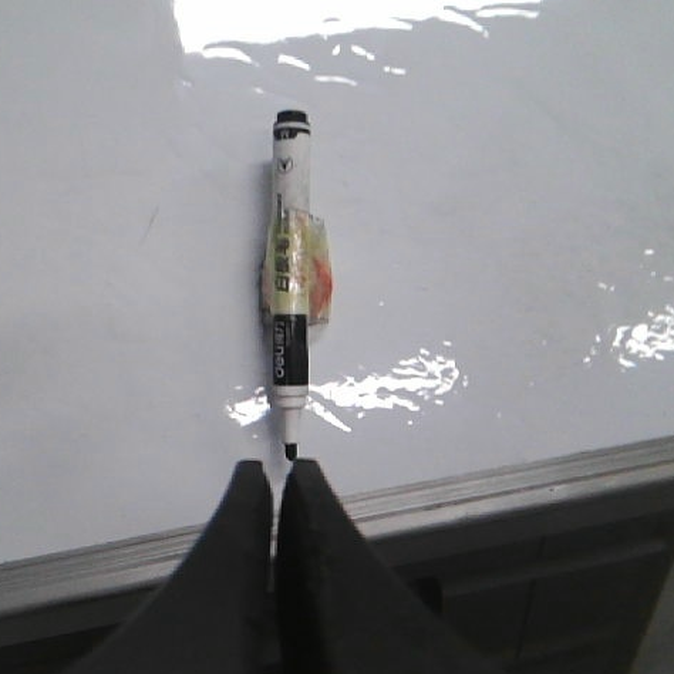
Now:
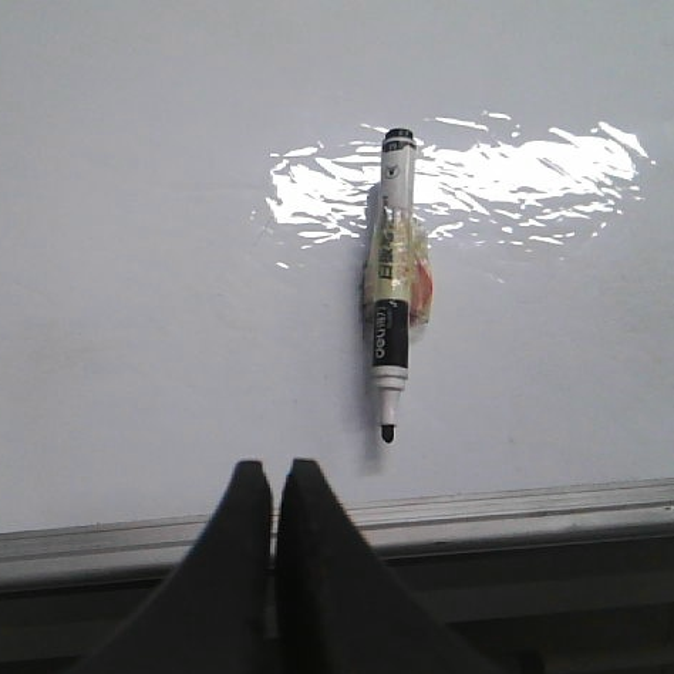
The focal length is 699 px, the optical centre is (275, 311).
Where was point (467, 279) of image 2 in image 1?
[367, 268]
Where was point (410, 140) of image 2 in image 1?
[303, 124]
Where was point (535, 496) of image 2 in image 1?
[431, 488]
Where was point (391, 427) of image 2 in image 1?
[294, 445]
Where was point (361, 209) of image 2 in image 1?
[252, 190]
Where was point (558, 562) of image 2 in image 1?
[451, 540]
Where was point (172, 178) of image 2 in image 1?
[34, 165]
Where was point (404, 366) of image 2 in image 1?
[304, 383]
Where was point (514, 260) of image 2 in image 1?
[413, 243]
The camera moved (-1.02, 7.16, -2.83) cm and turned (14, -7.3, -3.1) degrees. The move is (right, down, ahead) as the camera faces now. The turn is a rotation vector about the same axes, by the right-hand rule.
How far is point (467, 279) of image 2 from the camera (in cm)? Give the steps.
Match in image 1: (367, 268)
Lens distortion: small
With the camera's turn undone = (367, 268) rotated by (-14, 7.3, 3.1) degrees = (460, 449)
Shift in y = 449 - 279 = 170 px
Pixels from centre = 449 - 311 = 138 px
Depth = (focal length · move down - pixels from centre · move ahead) / shift = (699 · 7.16 - 138 · (-2.83)) / 170 = (5004.84 - (-390.54)) / 170 = 5395.38 / 170 = 31.7 cm
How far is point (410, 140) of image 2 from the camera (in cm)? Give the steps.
Match in image 1: (303, 124)
Lens distortion: small
With the camera's turn undone = (303, 124) rotated by (-14, 7.3, 3.1) degrees = (396, 302)
Shift in y = 302 - 140 = 162 px
Pixels from centre = 302 - 311 = -9 px
Depth = (focal length · move down - pixels from centre · move ahead) / shift = (699 · 7.16 - (-9) · (-2.83)) / 162 = (5004.84 - 25.47) / 162 = 4979.37 / 162 = 30.7 cm
